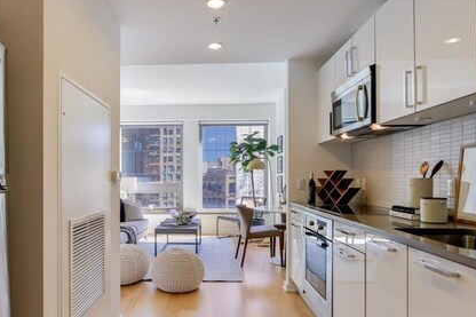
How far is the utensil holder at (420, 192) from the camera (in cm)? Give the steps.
Edges: (417, 176), (417, 209)
Actual size ≈ 20.1 cm
Size in pixels = 209 − 176 = 33 px
Focal length ≈ 340 px
Depth = focal length × actual size ÷ size in pixels = 340 × 20.1 ÷ 33 = 207.1 cm
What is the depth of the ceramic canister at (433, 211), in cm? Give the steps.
Edges: (419, 210), (448, 210)
Actual size ≈ 15.8 cm
Size in pixels = 448 − 419 = 29 px
Depth = focal length × actual size ÷ size in pixels = 340 × 15.8 ÷ 29 = 185.2 cm
